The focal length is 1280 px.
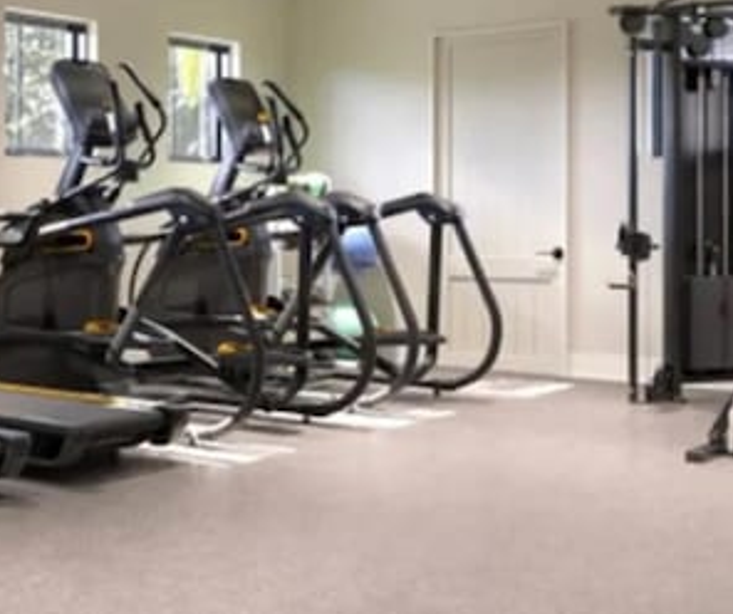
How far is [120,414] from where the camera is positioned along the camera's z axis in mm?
5339

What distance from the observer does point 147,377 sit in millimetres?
6882

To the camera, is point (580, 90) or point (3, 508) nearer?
point (3, 508)

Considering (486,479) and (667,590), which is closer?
(667,590)

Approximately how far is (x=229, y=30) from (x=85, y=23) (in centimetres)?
141

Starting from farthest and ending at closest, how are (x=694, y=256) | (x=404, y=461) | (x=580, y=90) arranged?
(x=580, y=90) > (x=694, y=256) > (x=404, y=461)

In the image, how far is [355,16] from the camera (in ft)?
31.7

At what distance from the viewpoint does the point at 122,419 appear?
17.4 ft

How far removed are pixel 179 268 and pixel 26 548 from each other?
325cm

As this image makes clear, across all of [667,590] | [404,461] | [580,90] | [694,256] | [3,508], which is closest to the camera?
[667,590]

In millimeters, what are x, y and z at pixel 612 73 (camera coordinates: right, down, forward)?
(1623, -1553, 8566)

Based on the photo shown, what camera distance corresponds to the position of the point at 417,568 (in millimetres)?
3995

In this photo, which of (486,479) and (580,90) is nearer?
(486,479)

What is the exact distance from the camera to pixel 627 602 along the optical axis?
369 centimetres

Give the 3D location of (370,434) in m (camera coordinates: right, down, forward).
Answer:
(0.01, 0.62, 6.39)

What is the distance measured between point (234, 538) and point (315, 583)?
1.88ft

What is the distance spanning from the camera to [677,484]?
17.4 feet

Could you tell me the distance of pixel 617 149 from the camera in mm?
8577

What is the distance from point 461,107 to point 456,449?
12.6 ft

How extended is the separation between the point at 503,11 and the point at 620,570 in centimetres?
573

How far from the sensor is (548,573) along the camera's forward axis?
13.0 ft

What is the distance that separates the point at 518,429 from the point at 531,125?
118 inches

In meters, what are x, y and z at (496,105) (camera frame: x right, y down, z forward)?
(0.91, -1.42, 9.07)
